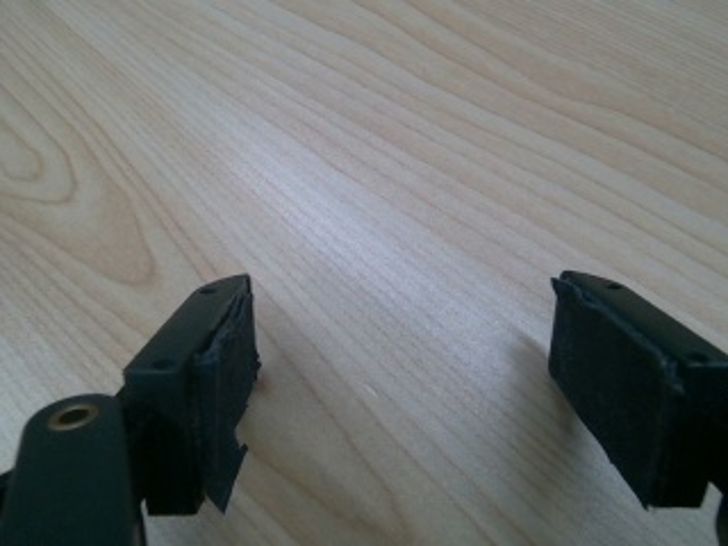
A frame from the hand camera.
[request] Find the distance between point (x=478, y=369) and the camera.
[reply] roughly 10.9cm
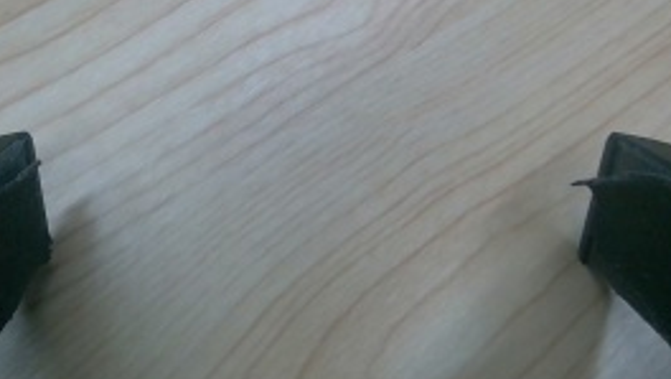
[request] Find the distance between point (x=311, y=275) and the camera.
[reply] roughly 9.6cm
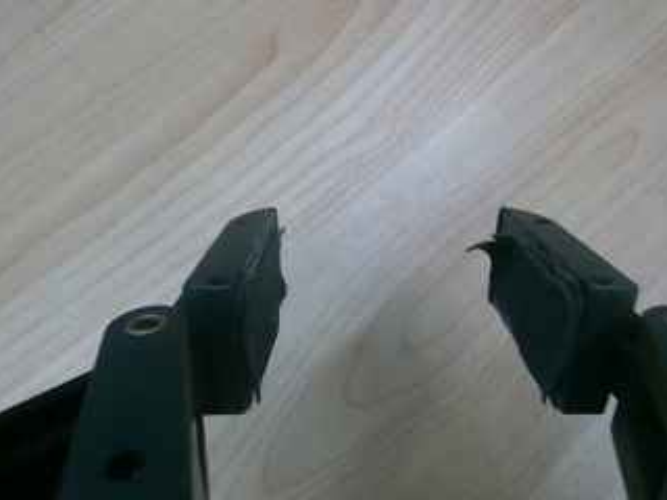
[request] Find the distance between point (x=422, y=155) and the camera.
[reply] roughly 15.5cm
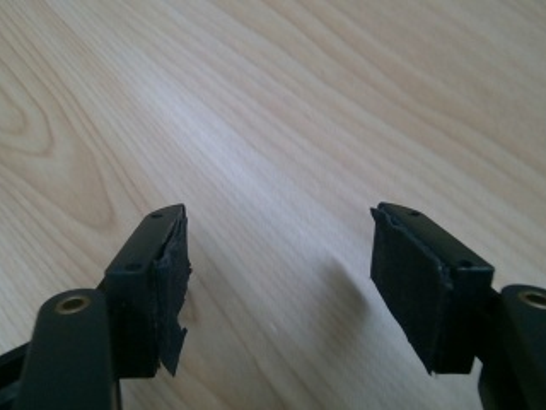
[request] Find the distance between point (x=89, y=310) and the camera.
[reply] roughly 6.0cm
